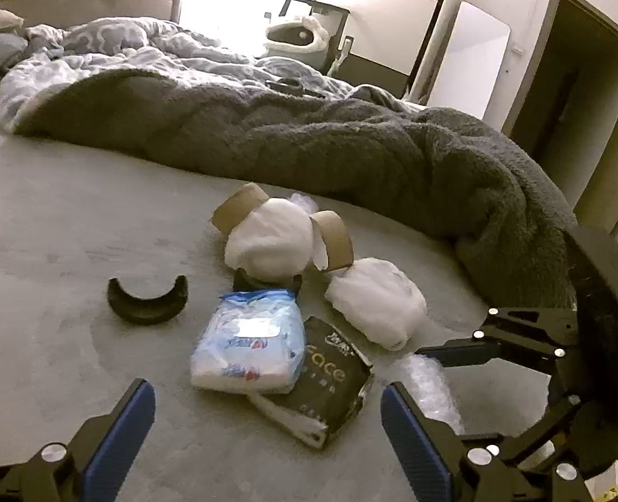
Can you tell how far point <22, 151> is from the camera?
I'd say 32.3 cm.
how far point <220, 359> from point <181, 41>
The distance is about 153.4 cm.
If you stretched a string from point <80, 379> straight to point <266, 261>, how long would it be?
Roughly 14.9 cm in a straight line.
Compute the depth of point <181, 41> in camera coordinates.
Somewhere near 123.3 cm.
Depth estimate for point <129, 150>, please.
37.5 cm, roughly.
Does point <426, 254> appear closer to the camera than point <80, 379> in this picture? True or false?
false
